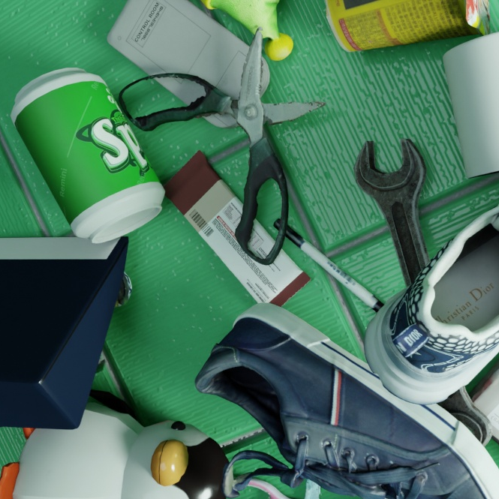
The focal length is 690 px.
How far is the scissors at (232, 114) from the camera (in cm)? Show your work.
Opposite edges: (130, 82), (279, 254)
Real size across the line of sight ~ 20.1 cm
Size in pixels = sqrt((279 - 130)**2 + (254 - 82)**2) = 228 px
Distance from the camera = focal length * real size / size in pixels = 690 * 20.1 / 228 = 60.8 cm
